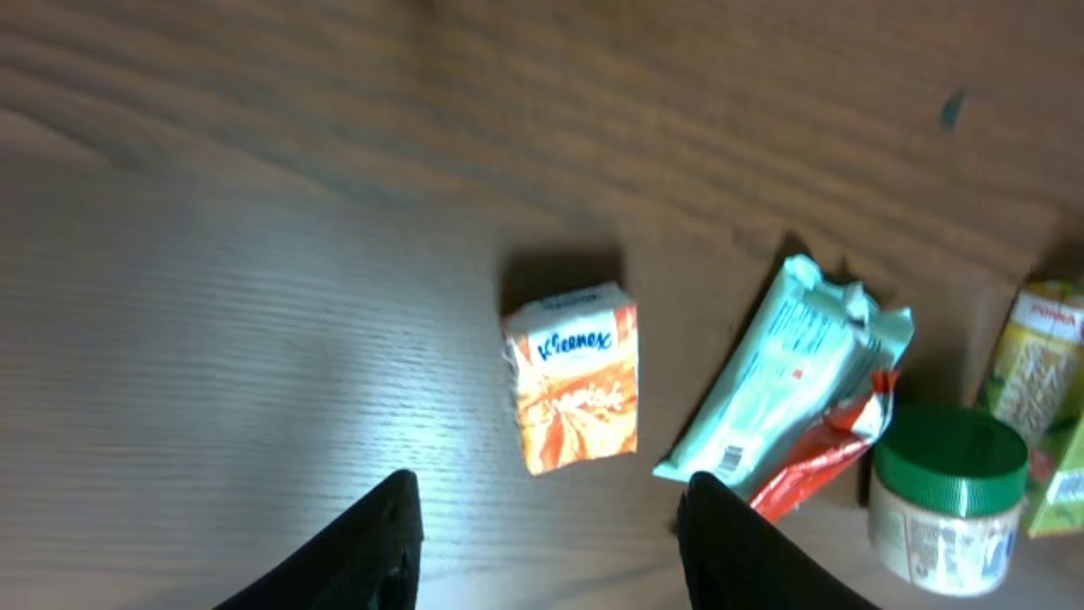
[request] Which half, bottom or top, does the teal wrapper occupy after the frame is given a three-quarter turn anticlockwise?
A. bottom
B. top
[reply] A
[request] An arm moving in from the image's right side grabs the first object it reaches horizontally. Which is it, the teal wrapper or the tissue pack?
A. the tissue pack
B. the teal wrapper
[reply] B
